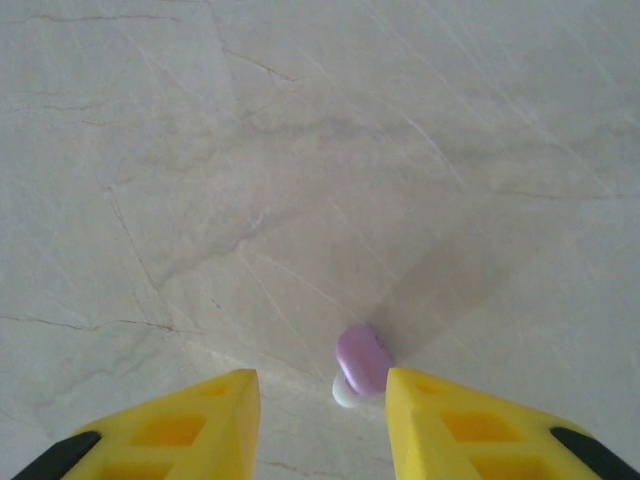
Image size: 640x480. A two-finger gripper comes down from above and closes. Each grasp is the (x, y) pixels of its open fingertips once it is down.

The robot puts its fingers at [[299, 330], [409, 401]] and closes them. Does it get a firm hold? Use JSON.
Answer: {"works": true}

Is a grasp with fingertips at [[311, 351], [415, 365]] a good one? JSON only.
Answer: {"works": true}

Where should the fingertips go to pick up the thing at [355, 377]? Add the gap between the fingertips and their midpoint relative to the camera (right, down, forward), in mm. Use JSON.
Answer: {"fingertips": [[303, 348], [415, 384]], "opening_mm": 38, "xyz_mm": [14, 41, 129]}

